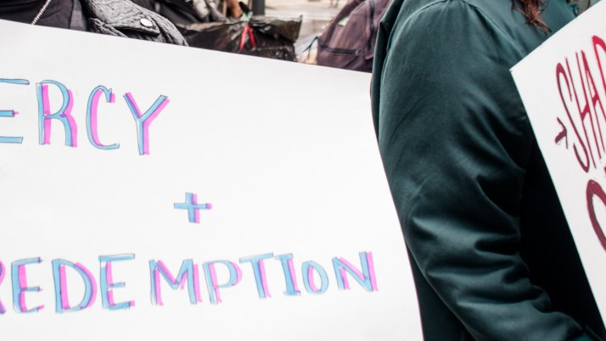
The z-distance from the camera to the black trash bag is 4.8 metres.
